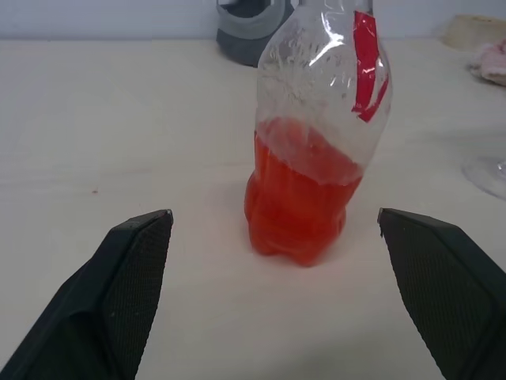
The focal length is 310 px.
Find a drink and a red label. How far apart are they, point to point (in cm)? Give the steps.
Drink: at (299, 191), depth ≈ 15.1 cm
Red label: at (364, 27), depth ≈ 11.5 cm
Offset across the image ≈ 6.5 cm
Depth offset = 15.1 - 11.5 = 3.6 cm
Total distance = √(offset across the image² + depth offset²) = √(6.5² + 3.6²) = 7.4 cm
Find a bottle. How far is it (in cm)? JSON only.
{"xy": [324, 85], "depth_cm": 12.2}
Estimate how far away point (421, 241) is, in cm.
8.0
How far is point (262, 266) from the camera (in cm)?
19.2
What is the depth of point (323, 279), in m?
0.185
